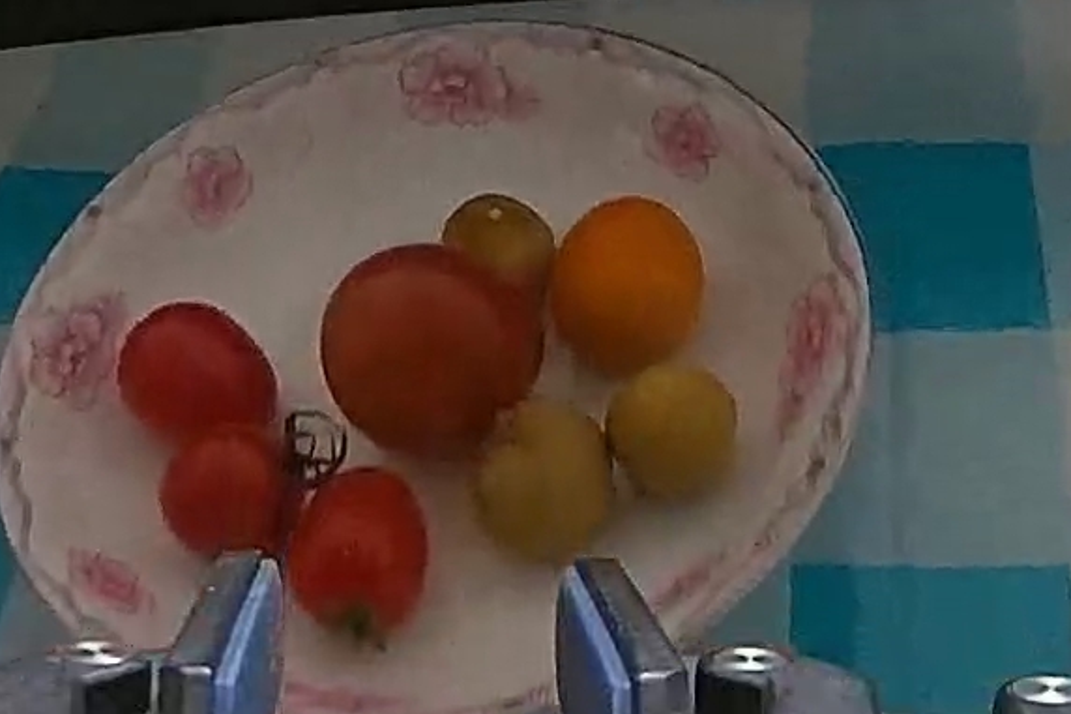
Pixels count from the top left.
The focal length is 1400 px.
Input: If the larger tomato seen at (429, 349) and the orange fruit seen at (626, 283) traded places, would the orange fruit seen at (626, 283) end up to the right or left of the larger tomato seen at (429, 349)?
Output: left
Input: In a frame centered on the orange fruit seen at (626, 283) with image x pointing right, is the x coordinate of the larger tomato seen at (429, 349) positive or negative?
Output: negative
